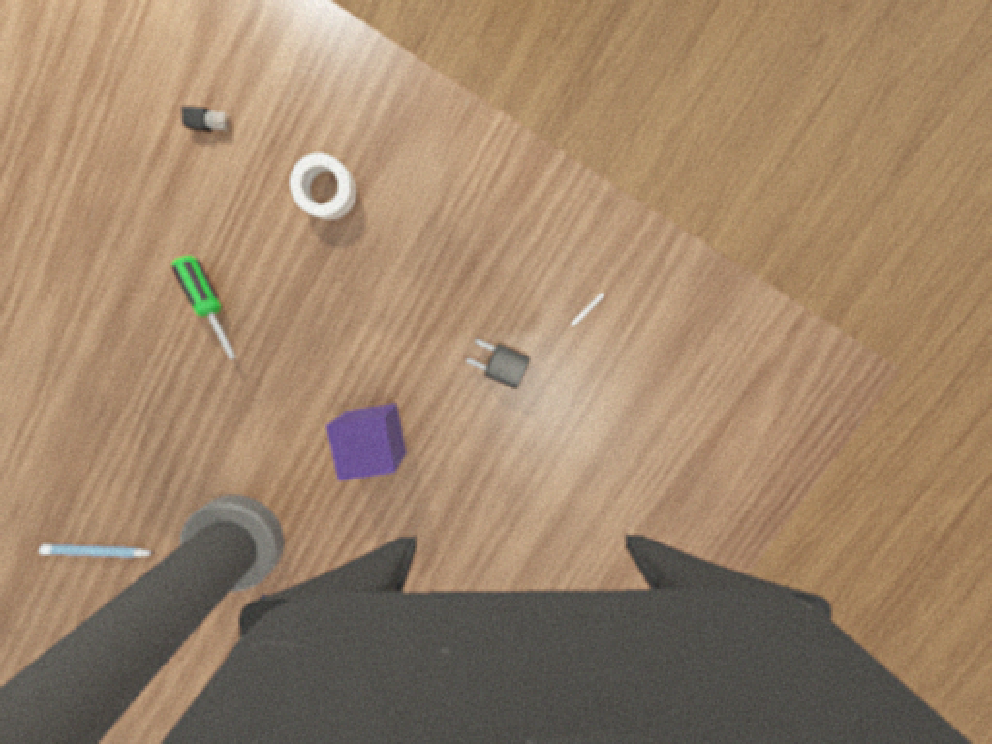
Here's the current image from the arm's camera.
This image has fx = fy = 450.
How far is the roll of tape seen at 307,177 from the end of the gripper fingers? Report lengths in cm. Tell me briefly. About 36.1 cm straight-line.
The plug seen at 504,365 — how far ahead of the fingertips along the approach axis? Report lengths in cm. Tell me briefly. About 25.6 cm.
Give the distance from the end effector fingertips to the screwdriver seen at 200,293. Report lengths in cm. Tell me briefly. approx 37.3 cm
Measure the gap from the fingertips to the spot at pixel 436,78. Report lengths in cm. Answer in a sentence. It's 38.2 cm.
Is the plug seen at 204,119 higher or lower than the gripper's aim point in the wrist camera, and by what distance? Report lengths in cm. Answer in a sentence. Moving 23.2 cm up aligns it.
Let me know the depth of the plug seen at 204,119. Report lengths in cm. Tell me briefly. About 36.7 cm.
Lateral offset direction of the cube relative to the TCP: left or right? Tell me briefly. Looks like left.
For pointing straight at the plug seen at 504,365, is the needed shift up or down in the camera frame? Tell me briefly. Up from the camera's view.
